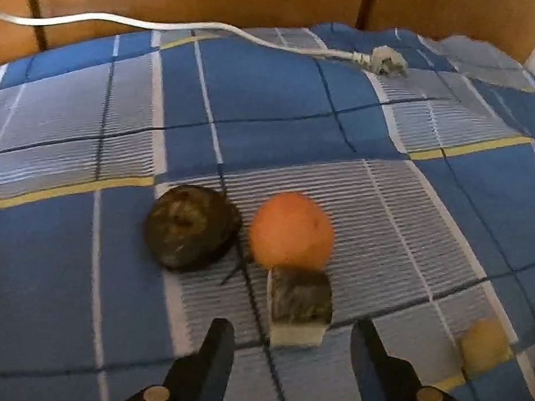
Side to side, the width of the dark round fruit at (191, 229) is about 4.7 cm.
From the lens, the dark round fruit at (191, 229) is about 15.5 cm away.
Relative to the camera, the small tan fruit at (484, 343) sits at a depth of 14.6 cm.
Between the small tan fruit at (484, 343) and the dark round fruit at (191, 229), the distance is 15.0 cm.
